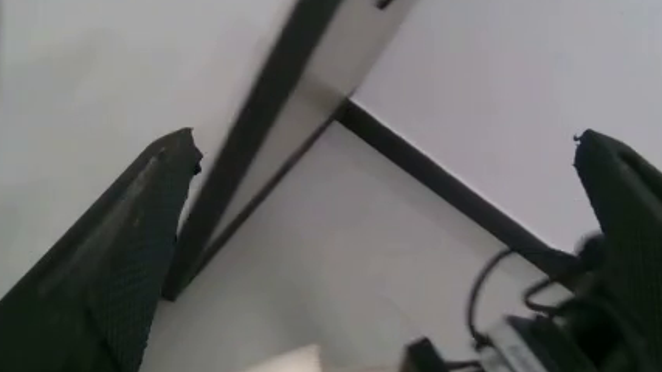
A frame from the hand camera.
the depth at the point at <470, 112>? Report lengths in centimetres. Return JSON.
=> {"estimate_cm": 155}
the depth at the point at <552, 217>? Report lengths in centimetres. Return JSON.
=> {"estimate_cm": 160}
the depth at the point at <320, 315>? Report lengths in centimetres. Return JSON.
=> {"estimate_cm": 115}
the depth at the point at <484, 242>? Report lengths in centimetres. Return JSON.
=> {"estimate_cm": 164}
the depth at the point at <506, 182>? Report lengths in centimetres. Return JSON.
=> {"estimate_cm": 161}
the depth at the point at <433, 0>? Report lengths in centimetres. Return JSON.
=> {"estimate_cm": 143}
